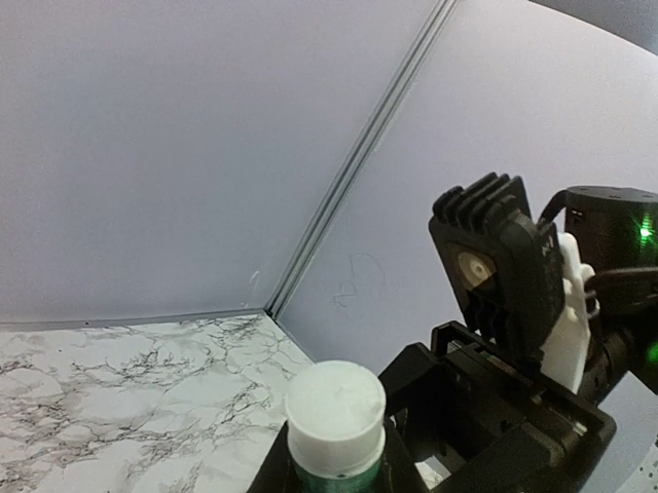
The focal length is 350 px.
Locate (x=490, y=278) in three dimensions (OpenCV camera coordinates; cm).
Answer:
(4.8, 0.8, 10.0)

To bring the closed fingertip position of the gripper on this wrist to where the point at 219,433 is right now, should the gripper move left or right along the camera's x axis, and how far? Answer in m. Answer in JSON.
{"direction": "left", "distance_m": 0.164}

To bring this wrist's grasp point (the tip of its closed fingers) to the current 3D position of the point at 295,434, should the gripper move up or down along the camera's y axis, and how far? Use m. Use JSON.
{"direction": "up", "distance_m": 0.023}

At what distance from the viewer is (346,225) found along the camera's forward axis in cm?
77.3

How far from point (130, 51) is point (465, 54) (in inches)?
25.30

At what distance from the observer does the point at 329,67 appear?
1.873ft

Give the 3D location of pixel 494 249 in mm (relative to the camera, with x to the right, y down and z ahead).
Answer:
(44, -1, 90)

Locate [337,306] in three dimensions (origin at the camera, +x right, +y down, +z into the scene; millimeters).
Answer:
(5, 119, 772)

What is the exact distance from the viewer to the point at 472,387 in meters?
0.13

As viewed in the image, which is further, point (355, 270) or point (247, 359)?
point (355, 270)

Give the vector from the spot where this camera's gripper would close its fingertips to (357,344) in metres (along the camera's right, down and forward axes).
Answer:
(0.046, 0.146, 0.647)

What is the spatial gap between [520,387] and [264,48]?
1.753ft

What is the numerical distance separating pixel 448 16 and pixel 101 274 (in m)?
0.89

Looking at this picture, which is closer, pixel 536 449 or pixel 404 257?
pixel 536 449

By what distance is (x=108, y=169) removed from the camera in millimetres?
392

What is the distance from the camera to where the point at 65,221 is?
375 mm

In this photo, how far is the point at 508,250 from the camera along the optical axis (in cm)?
8.5

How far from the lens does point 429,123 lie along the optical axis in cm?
67.7

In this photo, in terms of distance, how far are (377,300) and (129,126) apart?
0.56m

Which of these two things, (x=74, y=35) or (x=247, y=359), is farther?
(x=247, y=359)

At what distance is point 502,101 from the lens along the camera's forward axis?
23.32 inches

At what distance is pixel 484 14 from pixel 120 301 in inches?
37.03

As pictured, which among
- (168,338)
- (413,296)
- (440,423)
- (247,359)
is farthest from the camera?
(413,296)

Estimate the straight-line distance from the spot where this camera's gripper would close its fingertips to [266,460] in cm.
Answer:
3.0

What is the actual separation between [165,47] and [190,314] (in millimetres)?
479

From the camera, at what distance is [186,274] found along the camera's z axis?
0.60m

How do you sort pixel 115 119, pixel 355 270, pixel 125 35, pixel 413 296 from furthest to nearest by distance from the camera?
1. pixel 355 270
2. pixel 413 296
3. pixel 115 119
4. pixel 125 35
